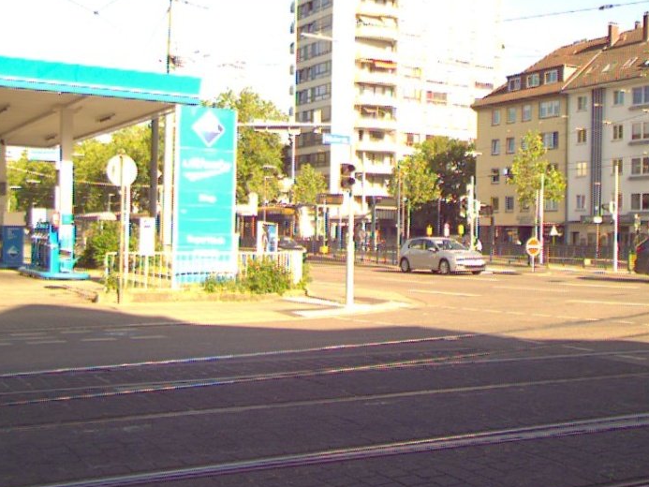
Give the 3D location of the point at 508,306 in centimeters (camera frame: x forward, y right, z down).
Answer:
(1730, 345, 114)

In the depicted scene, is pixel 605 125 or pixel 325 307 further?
pixel 605 125

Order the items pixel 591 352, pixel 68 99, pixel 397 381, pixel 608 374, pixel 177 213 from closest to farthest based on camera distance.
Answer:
pixel 397 381 < pixel 608 374 < pixel 591 352 < pixel 177 213 < pixel 68 99

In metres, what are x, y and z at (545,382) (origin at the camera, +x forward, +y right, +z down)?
(8.37, 2.01, 1.21)

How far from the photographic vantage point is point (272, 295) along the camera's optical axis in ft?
62.3

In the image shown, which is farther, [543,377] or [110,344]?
[110,344]

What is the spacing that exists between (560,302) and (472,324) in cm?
577

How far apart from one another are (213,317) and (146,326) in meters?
2.09

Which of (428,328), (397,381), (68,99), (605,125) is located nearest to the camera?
(397,381)

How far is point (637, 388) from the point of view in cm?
802

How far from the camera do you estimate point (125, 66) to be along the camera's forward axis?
23184 mm

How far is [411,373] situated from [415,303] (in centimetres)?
968

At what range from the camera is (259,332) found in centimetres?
1240

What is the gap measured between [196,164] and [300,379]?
473 inches

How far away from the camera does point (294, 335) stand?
471 inches

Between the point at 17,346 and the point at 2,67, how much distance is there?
1288 centimetres

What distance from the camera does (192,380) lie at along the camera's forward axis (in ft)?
26.7

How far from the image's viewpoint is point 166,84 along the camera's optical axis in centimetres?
2381

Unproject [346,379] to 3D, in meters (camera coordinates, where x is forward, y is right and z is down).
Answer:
(8.27, 0.20, 1.18)

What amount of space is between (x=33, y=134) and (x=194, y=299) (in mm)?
20588

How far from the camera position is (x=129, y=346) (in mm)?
10598

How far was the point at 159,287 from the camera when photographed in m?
18.3

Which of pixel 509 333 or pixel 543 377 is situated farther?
pixel 509 333
